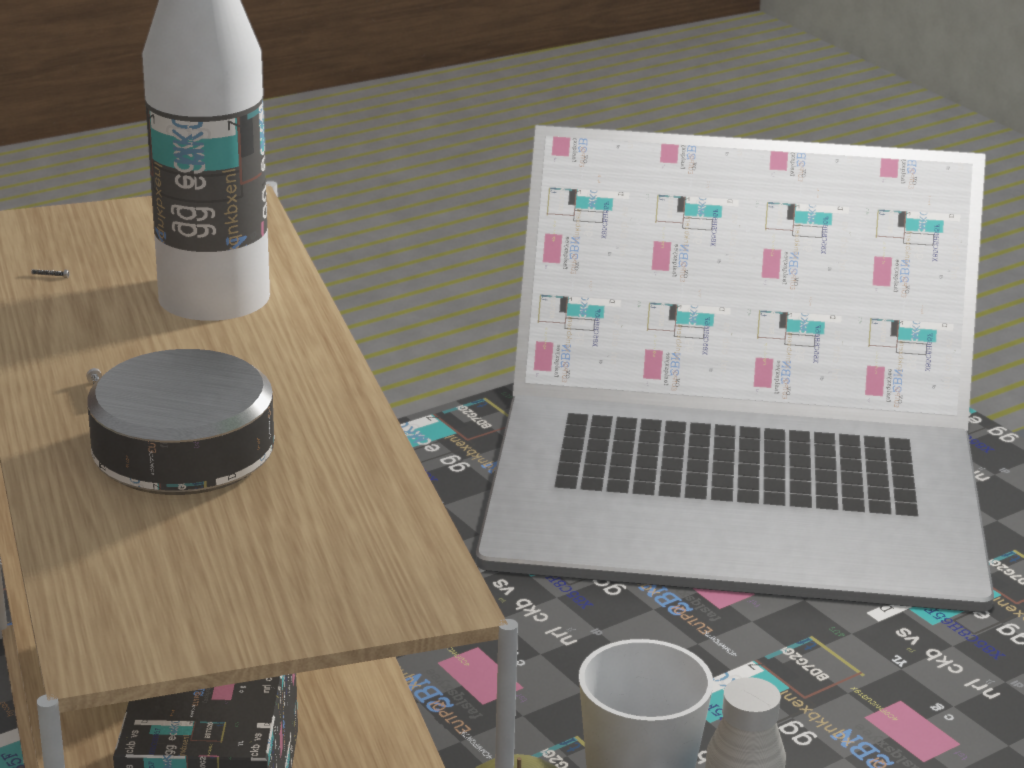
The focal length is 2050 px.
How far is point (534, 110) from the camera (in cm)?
473.5
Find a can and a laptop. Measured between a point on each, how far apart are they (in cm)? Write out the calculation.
Can: at (181, 421), depth ~ 92.2 cm
Laptop: at (745, 370), depth ~ 160.7 cm
Gap in the image plane ~ 33.3 cm
Depth gap = 160.7 - 92.2 = 68.5 cm
Total distance = sqrt(gap in the image plane**2 + depth gap**2) = sqrt(33.3**2 + 68.5**2) = 76.2 cm
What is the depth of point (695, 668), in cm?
116.1
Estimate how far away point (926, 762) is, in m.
1.25
